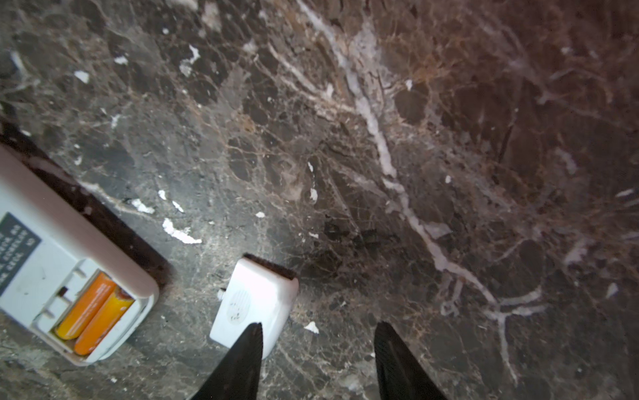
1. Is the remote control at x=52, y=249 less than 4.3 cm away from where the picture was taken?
No
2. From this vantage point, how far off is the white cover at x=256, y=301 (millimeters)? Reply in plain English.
Along the camera's viewing axis, the white cover at x=256, y=301 is 117 mm out.
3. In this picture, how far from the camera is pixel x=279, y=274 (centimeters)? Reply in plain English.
In camera coordinates, pixel x=279, y=274 has a depth of 12 cm.
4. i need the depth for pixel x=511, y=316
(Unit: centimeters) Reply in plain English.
Pixel x=511, y=316 sits 12 cm from the camera.
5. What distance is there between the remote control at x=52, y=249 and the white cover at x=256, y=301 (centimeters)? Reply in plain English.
The distance separating the remote control at x=52, y=249 and the white cover at x=256, y=301 is roughly 9 cm.
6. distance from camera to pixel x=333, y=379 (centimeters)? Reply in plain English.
Along the camera's viewing axis, pixel x=333, y=379 is 13 cm out.
